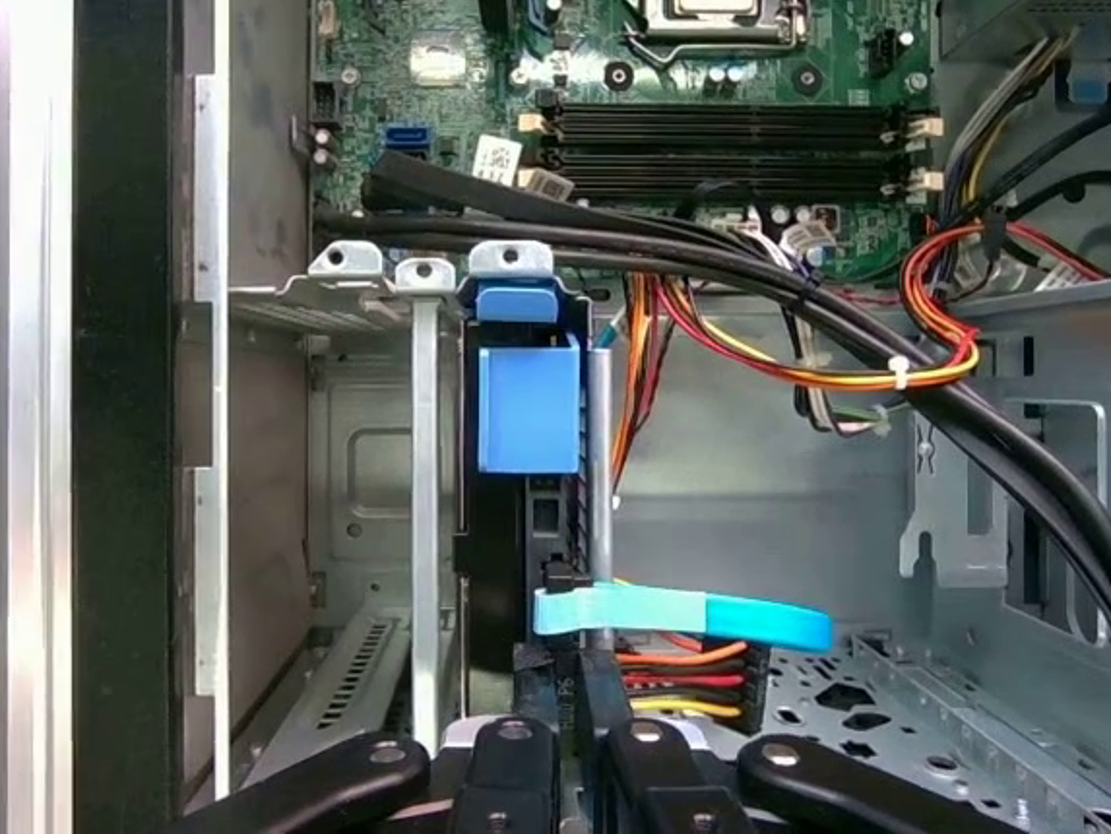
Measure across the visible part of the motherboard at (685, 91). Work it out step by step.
Real size ~ 24.3 cm
Endpoints: (313, 91), (931, 91)
Size in pixels = 931 - 313 = 618 px
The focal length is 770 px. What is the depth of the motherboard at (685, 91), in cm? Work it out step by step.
Distance = focal length * real size / size in pixels = 770 * 24.3 / 618 = 30.3 cm
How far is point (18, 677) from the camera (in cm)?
31.0
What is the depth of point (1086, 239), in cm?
31.1
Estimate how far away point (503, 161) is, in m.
0.231
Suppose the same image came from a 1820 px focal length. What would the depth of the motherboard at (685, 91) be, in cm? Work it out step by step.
Distance = focal length * real size / size in pixels = 1820 * 24.3 / 618 = 71.6 cm
